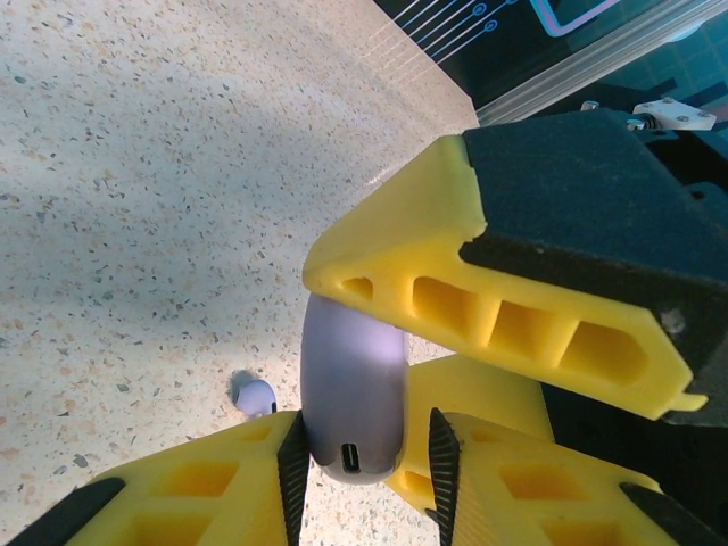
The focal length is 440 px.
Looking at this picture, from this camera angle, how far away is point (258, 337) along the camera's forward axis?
0.22m

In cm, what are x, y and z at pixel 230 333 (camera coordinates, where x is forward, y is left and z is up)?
(20.5, 6.2, -2.8)

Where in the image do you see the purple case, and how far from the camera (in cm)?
[354, 364], 8.1 cm

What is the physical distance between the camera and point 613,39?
637mm

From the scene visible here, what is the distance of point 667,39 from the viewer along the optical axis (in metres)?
0.61

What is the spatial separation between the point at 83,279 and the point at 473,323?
5.97 inches

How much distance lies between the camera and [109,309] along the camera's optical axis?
166 millimetres

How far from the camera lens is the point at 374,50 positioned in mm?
466

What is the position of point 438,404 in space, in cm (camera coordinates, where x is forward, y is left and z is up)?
(12.0, -2.0, -3.6)

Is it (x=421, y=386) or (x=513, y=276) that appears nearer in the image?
(x=513, y=276)

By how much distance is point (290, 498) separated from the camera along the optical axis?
0.08 metres

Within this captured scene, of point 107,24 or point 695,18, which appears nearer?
point 107,24

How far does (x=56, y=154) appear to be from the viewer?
170mm

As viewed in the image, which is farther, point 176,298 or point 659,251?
point 176,298

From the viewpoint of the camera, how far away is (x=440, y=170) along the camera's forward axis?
7.4 cm

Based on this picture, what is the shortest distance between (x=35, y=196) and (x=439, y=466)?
0.544 ft

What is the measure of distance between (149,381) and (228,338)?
0.136 feet

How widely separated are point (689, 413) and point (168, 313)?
0.578ft
